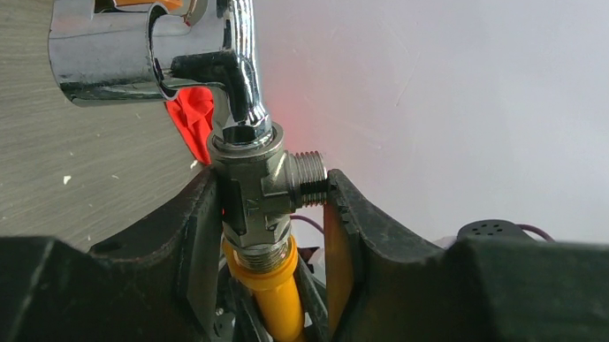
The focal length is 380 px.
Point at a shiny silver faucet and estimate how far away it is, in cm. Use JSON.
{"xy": [133, 52], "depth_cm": 10.2}
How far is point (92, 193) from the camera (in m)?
0.394
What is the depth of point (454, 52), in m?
0.736
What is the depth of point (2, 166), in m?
0.315
